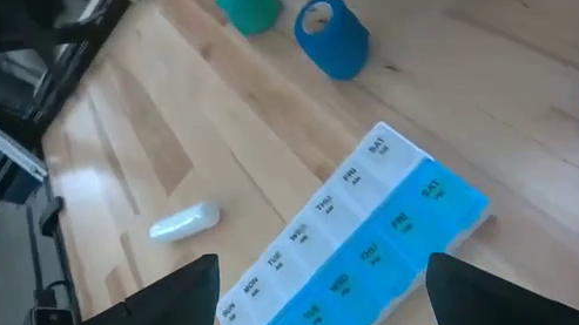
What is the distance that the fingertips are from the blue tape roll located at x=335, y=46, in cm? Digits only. 23.6
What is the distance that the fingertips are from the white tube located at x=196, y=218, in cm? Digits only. 25.9
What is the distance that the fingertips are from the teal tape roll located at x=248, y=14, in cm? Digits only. 35.3
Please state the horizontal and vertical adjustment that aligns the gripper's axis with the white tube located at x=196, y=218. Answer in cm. 9.5 left / 8.1 down
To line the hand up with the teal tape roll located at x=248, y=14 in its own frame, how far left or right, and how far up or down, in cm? 5.2 left / 10.0 up
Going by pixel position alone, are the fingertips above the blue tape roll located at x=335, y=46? no
